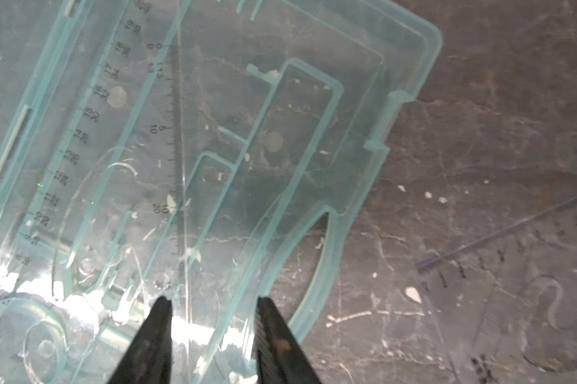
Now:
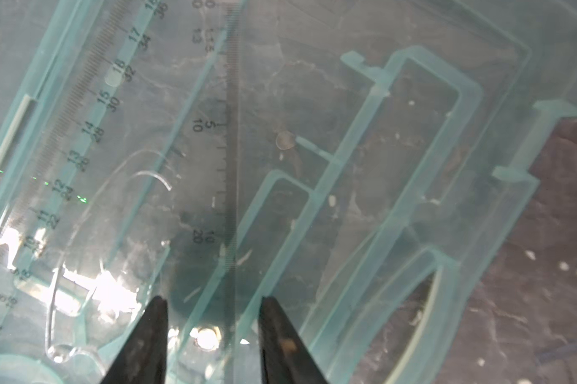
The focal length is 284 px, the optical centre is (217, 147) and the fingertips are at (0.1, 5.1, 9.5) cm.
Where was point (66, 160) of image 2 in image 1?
[63, 156]
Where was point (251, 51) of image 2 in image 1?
[184, 70]
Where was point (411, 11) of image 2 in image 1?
[291, 31]
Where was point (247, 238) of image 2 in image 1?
[190, 203]
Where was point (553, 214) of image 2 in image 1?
[414, 156]
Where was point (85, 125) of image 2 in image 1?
[75, 132]
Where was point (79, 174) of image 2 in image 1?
[72, 166]
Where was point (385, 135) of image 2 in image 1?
[280, 106]
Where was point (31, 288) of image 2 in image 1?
[39, 250]
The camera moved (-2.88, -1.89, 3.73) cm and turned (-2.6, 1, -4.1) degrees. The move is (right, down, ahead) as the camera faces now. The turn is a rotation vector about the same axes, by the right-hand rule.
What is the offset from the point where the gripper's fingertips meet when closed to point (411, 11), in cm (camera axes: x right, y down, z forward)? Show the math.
Match in image 1: (291, 31)
Lens distortion: small
With the camera's turn undone = (291, 31) rotated by (2.6, -1, 4.1) degrees = (296, 22)
Shift in x = 296 - 411 = -115 px
Pixels from centre = 296 - 217 = 79 px
Depth = (focal length · move right - pixels from centre · move ahead) / shift = (284 · (-2.88) - 79 · 3.73) / (-115) = (-817.92 - 294.67) / (-115) = -1112.59 / (-115) = 9.7 cm
Right of the camera ≈ 6.6 cm
Down from the camera ≈ -4.3 cm
Offset = (right, down, depth) - fingertips = (6.6, -4.3, 9.7) - (0.1, 5.1, 9.5) = (6.5, -9.4, 0.2) cm
If I closed now, would that point be between the fingertips? no
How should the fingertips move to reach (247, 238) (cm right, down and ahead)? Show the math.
Match in image 1: (190, 203)
Lens distortion: small
With the camera's turn undone = (190, 203) rotated by (2.6, -1, 4.1) degrees = (182, 188)
Shift in x = 182 - 247 = -65 px
Pixels from centre = 182 - 217 = -35 px
Depth = (focal length · move right - pixels from centre · move ahead) / shift = (284 · (-2.88) - (-35) · 3.73) / (-65) = (-817.92 - (-130.55)) / (-65) = -687.37 / (-65) = 10.6 cm
Right of the camera ≈ 1.1 cm
Down from the camera ≈ 3.2 cm
Offset = (right, down, depth) - fingertips = (1.1, 3.2, 10.6) - (0.1, 5.1, 9.5) = (1.0, -1.9, 1.1) cm
If I closed now, would that point be between the fingertips? no
